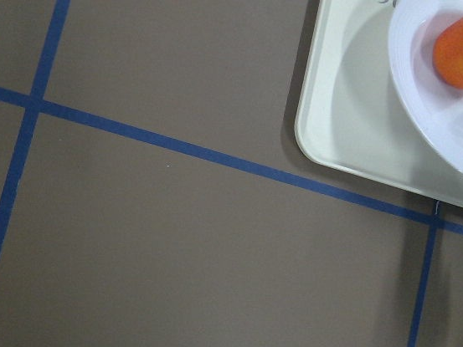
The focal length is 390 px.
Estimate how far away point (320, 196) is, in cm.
36.9
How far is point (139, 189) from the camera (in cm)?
32.2
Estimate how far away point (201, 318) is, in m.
0.334
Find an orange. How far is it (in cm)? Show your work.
Pixel: (453, 46)
Edge pixels: (452, 23), (452, 86)
Size in pixels = 86 − 23 = 63 px
Actual size ≈ 6.1 cm
Depth = focal length × actual size ÷ size in pixels = 390 × 6.1 ÷ 63 = 37.8 cm
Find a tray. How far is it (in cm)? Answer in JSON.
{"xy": [354, 129], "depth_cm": 37.7}
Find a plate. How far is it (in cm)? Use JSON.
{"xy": [438, 109], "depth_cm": 40.6}
